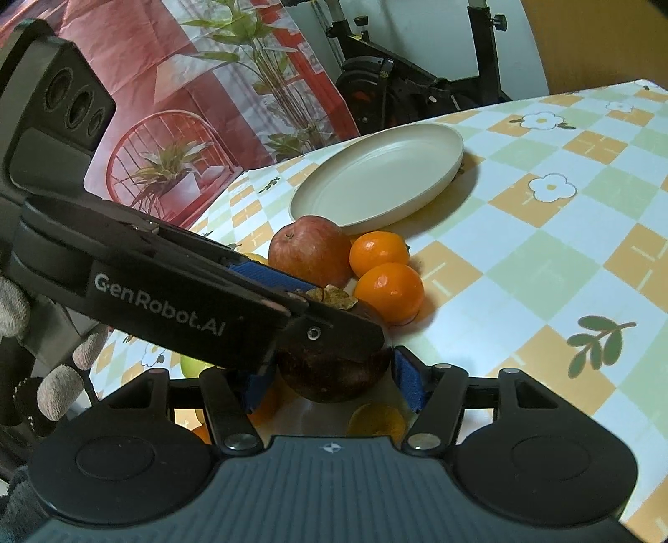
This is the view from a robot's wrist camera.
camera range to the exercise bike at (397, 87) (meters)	0.95
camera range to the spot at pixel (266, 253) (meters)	0.34
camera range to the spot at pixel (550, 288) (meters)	0.14
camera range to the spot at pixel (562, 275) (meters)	0.14
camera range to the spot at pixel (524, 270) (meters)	0.16
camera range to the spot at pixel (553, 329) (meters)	0.13
